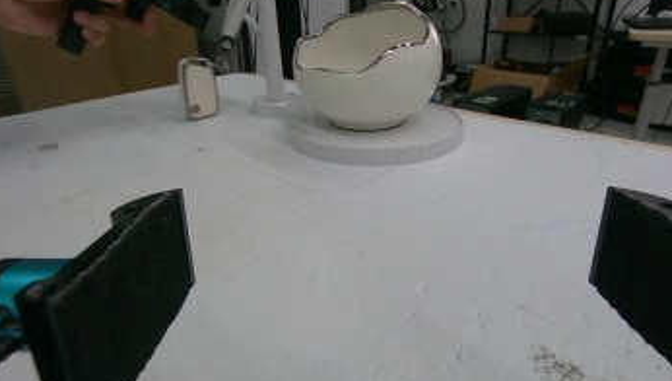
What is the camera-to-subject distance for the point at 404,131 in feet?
1.24

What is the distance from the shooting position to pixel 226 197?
11.86 inches

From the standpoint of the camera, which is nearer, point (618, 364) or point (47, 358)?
point (47, 358)

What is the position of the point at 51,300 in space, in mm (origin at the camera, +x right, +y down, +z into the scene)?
(-37, 14, 55)

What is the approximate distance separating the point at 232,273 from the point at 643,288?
0.18 m

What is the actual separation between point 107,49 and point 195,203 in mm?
1749

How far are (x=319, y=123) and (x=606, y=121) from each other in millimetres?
2502

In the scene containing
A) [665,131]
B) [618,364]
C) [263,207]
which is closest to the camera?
[618,364]

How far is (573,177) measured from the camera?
1.002ft

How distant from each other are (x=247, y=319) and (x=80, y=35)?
40.7 centimetres

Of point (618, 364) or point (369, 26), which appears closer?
point (618, 364)

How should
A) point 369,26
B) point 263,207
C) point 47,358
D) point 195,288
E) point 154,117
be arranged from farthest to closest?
point 154,117
point 369,26
point 263,207
point 195,288
point 47,358

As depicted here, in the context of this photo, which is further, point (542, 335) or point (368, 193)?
point (368, 193)

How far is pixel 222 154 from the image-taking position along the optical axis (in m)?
0.38

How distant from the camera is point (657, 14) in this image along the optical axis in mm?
1366

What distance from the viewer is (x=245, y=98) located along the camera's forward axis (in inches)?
22.39

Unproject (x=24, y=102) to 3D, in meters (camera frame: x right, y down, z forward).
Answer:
(-1.202, -0.341, 1.642)

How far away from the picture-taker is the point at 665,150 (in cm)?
34.6

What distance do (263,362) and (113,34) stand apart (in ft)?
6.27

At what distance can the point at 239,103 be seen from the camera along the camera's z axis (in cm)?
54.1

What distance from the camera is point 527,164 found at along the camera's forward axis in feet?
1.09

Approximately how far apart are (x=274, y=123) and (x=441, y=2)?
111.29 inches

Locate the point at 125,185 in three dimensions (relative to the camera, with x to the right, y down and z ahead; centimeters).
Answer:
(-16.1, -0.4, 32.7)
